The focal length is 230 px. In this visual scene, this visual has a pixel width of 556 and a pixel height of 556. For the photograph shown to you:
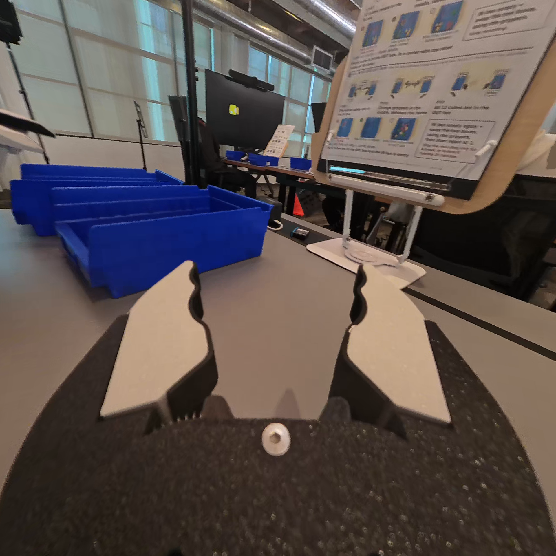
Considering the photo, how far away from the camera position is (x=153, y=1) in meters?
3.722

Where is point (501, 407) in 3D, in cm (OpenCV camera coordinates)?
(22.0, 12.6, 22.9)

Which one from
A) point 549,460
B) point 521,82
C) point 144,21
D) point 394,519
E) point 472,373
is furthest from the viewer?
point 144,21

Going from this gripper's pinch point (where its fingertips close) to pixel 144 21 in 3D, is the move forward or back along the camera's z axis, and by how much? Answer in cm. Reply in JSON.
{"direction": "forward", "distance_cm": 365.0}

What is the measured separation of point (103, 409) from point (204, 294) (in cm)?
28.7

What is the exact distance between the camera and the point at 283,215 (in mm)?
787

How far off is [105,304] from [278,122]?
530.5cm

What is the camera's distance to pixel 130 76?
13.033ft

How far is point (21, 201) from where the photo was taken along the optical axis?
39.3 cm

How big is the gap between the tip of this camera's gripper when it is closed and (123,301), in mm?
259

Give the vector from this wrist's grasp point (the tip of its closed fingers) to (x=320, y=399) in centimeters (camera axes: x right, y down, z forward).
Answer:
(3.9, 12.1, 7.0)

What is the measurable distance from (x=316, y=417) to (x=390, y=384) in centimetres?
16.1

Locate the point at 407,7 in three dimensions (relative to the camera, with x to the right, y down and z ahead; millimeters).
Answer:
(200, -419, 361)

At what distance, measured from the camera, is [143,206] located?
0.455 metres

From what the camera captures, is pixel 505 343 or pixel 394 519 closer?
pixel 394 519

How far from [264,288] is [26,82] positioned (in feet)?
17.483

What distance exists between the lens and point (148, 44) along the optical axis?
12.952ft

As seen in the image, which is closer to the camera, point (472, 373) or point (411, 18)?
point (472, 373)

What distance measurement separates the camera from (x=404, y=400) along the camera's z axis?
2.39 inches

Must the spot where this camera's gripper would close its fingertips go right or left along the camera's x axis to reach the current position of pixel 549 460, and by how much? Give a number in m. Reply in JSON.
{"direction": "right", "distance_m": 0.220}

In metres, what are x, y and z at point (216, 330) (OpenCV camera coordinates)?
(-0.073, 0.062, 0.276)

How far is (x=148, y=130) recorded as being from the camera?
14.567 feet

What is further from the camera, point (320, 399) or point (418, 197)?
point (418, 197)

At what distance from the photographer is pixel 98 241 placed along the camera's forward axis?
25.3 cm

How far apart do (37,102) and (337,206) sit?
4609mm

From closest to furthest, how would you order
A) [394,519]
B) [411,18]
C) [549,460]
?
[394,519], [549,460], [411,18]

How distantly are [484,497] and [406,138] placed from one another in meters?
0.461
